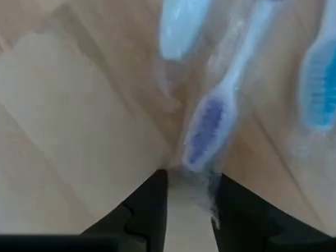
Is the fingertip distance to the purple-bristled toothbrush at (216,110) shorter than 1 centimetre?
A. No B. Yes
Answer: A
